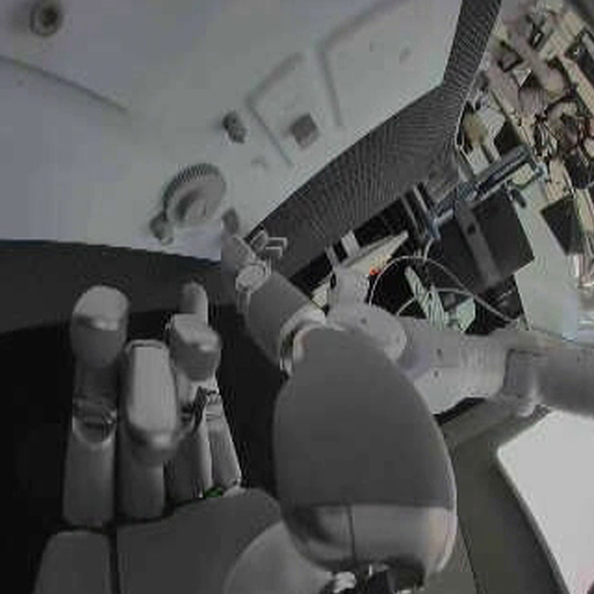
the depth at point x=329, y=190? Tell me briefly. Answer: The depth of point x=329, y=190 is 40.2cm.
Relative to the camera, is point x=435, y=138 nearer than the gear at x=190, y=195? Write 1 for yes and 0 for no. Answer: 0
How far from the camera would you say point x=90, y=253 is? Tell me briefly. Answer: The distance from the camera to point x=90, y=253 is 17.6cm.
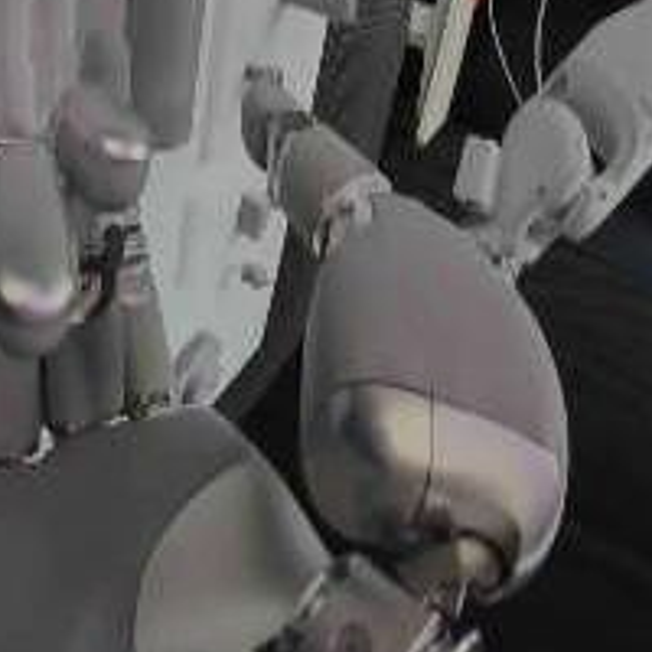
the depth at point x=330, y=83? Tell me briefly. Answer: The depth of point x=330, y=83 is 37.6cm.
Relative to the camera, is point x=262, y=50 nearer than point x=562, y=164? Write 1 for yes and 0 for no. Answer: 1
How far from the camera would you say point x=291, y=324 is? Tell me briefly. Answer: The distance from the camera to point x=291, y=324 is 58.5cm.
